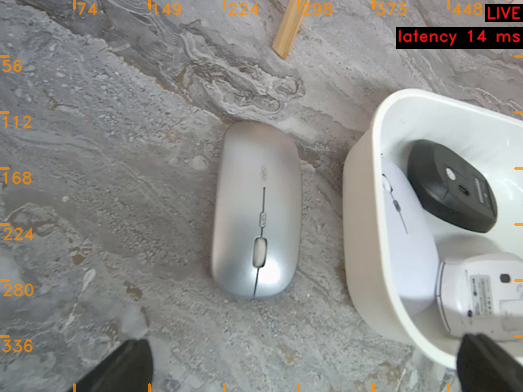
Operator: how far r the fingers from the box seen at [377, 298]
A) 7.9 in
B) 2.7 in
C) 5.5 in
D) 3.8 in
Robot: D
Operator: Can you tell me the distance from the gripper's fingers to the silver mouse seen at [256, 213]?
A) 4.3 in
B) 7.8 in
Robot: A
